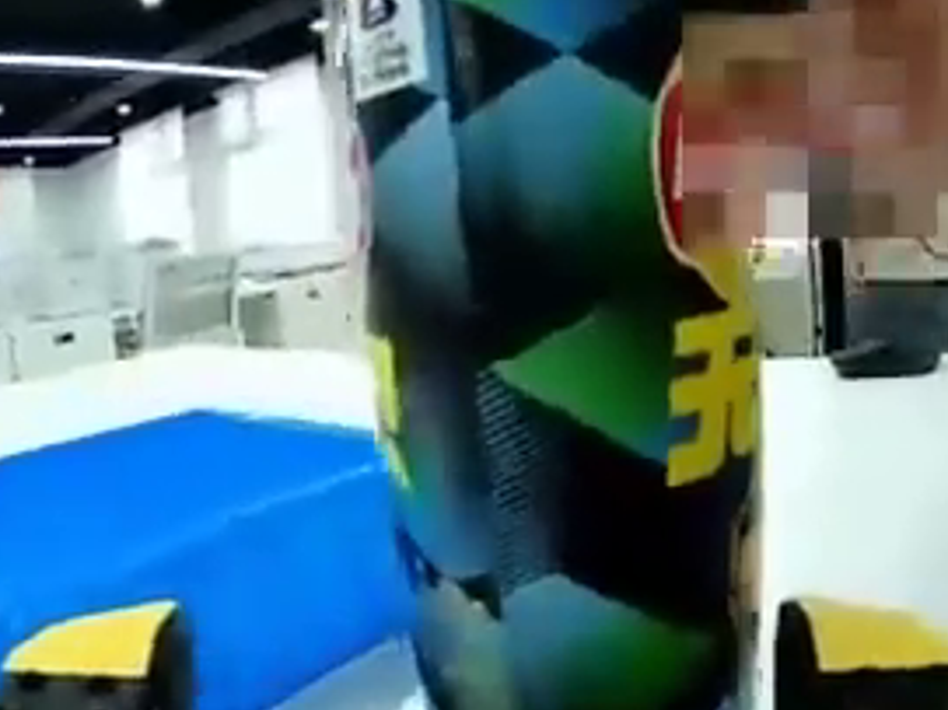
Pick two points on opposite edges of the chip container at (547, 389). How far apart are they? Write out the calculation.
True size ≈ 5.9 cm
Opposite edges: (375, 425), (759, 370)
Size in the image = sqrt((759 - 375)^2 + (425 - 370)^2) = 388 px
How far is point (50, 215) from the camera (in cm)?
641.4
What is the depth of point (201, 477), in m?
0.362
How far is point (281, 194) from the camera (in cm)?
574.1
